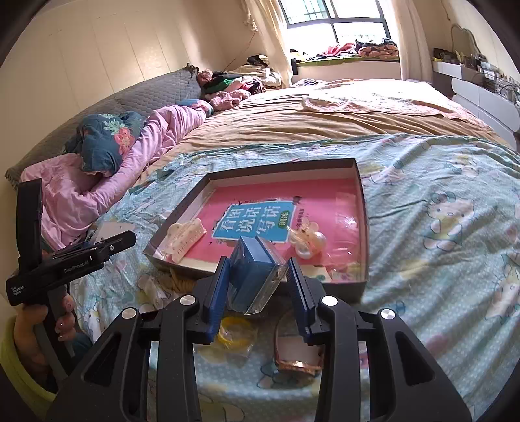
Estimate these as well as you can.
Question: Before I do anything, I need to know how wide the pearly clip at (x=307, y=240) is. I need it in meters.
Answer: 0.034 meters.

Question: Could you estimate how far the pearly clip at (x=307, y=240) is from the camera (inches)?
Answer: 8.5 inches.

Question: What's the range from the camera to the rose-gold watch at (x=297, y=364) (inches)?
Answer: 4.8 inches.

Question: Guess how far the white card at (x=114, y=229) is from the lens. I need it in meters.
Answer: 0.203 meters.

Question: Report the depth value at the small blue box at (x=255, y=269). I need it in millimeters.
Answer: 105 millimeters.

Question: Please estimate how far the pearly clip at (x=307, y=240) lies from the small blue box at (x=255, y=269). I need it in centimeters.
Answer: 12.4 centimeters.

